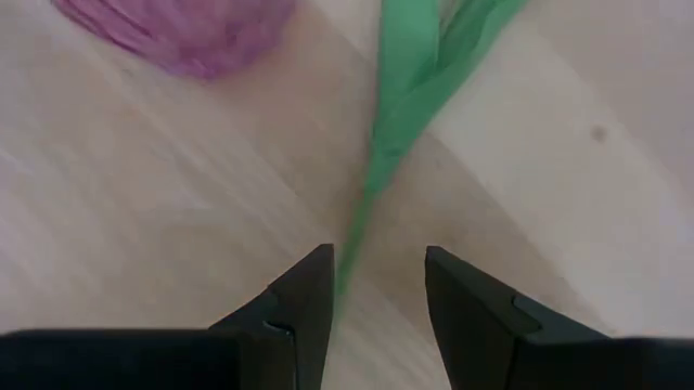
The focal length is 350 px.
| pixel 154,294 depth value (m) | 0.123 |
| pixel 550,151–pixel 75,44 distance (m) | 0.170 |
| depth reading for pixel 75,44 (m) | 0.123 |
